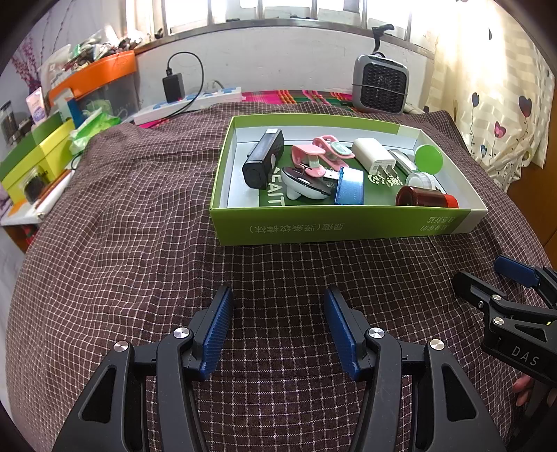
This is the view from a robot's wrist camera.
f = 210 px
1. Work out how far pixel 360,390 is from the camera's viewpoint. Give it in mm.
85 mm
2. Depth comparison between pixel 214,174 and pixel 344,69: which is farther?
Pixel 344,69
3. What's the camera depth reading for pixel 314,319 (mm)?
113 mm
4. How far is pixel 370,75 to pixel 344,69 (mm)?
200 mm
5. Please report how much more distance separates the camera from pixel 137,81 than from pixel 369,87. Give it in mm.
107 mm
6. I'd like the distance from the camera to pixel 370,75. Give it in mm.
296 mm
